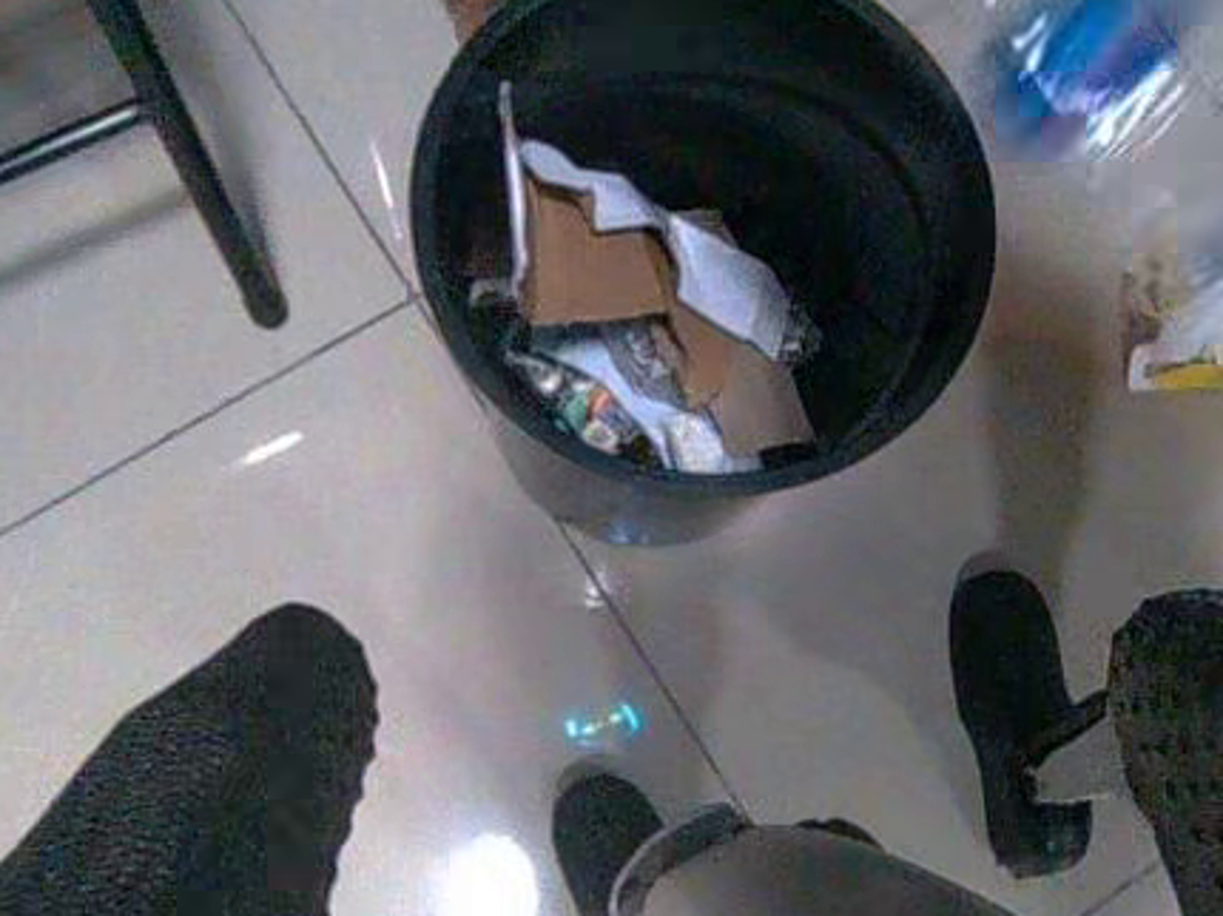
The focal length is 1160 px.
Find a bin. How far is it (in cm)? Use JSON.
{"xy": [709, 72], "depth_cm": 59.3}
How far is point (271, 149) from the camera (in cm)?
70.5
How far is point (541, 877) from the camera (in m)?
0.67
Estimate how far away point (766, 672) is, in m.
0.70
